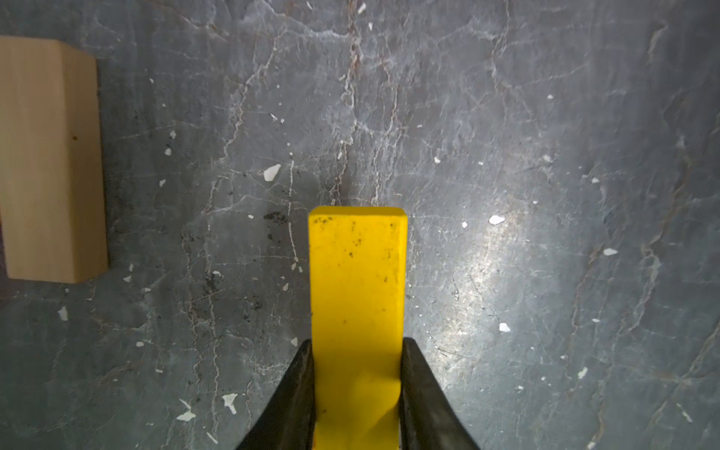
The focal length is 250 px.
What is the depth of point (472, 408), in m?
0.128
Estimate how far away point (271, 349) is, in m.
0.123
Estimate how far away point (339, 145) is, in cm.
11.1
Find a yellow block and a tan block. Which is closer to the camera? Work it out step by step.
Yellow block: pixel (358, 238), depth ≈ 7.2 cm
Tan block: pixel (68, 113), depth ≈ 9.8 cm
Compare the depths: 7.2 < 9.8
Closer: yellow block
